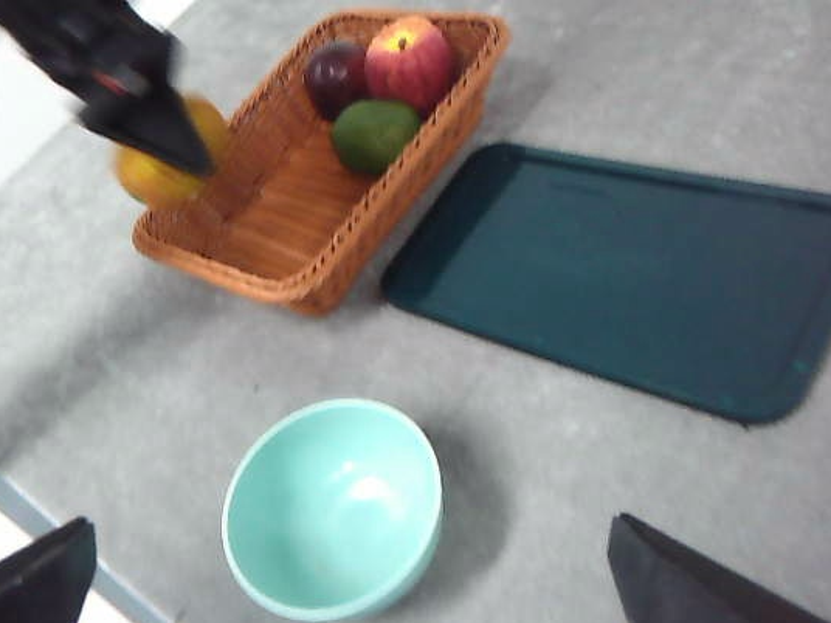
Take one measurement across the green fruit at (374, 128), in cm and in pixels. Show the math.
Real span ≈ 6.1 cm
Edges: (344, 165), (397, 101)
Apparent span = √((397 − 344)² + (165 − 101)²) = 83 px
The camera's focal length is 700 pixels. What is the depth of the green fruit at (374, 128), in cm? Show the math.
Depth = focal length × real span ÷ apparent span = 700 × 6.1 ÷ 83 = 51.4 cm
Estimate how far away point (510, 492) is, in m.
0.389
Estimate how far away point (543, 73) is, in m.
0.572
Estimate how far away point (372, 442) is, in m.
0.413
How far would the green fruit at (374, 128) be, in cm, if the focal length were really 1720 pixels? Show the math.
Depth = focal length × real span ÷ apparent span = 1720 × 6.1 ÷ 83 = 126.4 cm
